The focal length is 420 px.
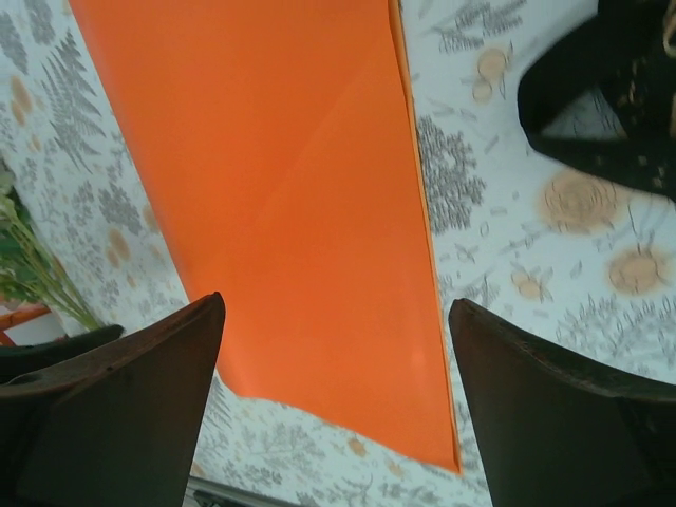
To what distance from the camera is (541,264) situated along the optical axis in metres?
0.197

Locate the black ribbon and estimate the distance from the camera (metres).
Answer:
(608, 101), 0.151 metres

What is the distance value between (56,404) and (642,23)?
189mm

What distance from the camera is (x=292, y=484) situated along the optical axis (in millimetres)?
488

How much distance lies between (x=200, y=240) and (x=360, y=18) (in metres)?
0.238

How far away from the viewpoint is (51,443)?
0.062 meters

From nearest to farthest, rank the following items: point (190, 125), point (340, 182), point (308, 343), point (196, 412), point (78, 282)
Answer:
point (196, 412), point (340, 182), point (190, 125), point (308, 343), point (78, 282)

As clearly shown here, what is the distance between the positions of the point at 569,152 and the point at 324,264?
170 millimetres

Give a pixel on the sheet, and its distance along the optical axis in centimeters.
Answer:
[285, 180], 27.2 centimeters

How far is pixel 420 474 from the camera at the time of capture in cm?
32.8

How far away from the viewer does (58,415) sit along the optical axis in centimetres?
6.3

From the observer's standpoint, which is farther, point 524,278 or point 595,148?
point 524,278

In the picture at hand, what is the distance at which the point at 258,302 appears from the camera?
1.167 feet

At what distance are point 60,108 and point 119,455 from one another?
453 mm

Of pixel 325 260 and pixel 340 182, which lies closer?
pixel 340 182

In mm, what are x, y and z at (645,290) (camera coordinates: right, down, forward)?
(130, 17, 175)

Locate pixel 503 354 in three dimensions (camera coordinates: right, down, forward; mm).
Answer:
(40, 25, 102)

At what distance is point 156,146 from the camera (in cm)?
34.1

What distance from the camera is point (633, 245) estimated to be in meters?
0.171
